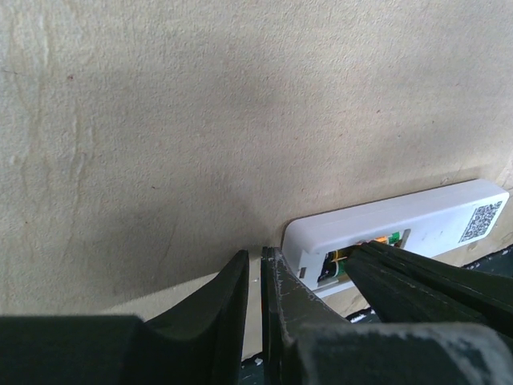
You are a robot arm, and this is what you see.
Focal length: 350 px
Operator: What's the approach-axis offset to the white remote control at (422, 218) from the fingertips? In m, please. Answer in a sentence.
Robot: The along-axis distance from the fingertips to the white remote control at (422, 218) works out to 0.023 m.
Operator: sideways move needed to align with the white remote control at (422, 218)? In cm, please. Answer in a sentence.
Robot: Laterally, the white remote control at (422, 218) lies away from the gripper tips by 7.9 cm right.
